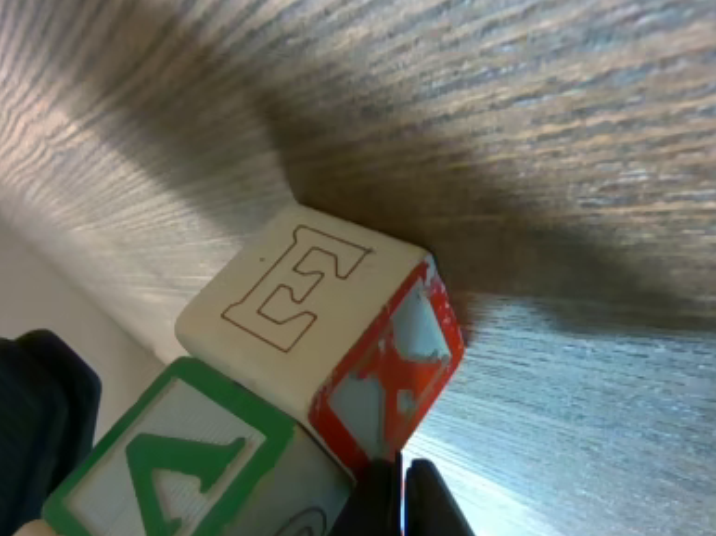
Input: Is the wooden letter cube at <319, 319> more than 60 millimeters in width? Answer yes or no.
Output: no
